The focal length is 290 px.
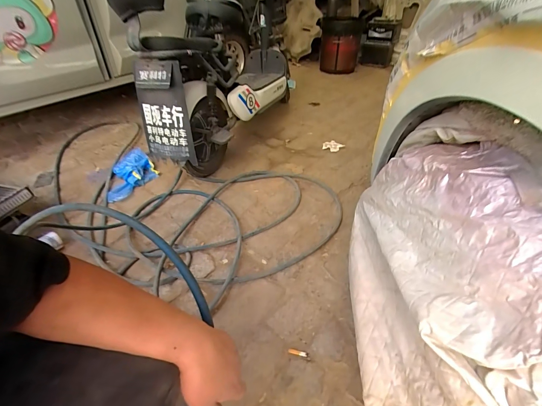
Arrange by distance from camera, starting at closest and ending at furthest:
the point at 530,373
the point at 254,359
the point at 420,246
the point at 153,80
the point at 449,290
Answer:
the point at 530,373
the point at 449,290
the point at 420,246
the point at 254,359
the point at 153,80

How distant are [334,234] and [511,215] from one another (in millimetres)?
750

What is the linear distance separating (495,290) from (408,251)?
0.15 m

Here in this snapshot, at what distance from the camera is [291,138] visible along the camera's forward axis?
175.8 centimetres

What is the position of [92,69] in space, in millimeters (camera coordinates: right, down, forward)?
(-907, -679, 1473)

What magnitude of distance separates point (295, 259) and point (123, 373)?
0.69 metres

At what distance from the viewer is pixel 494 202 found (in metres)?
0.38

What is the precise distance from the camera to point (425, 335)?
40.4 cm

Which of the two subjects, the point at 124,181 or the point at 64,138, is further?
the point at 64,138

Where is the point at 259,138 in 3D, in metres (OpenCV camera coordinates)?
(-0.069, -0.393, 1.752)

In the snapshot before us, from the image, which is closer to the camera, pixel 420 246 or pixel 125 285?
pixel 125 285

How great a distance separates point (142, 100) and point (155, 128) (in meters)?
0.10

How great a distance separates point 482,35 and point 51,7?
161.2 cm

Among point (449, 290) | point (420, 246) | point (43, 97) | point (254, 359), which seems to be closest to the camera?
point (449, 290)

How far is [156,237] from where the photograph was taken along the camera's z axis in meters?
0.48

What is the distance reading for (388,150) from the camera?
27.40 inches

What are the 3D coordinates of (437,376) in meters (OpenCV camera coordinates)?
(0.249, 0.259, 0.432)

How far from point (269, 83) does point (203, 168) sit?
2.170ft

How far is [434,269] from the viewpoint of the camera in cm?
44.9

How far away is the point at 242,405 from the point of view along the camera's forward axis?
65.7 centimetres

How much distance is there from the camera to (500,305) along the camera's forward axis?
0.36 meters

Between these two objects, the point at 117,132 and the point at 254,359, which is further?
the point at 117,132

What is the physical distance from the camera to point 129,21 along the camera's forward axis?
92.6 cm
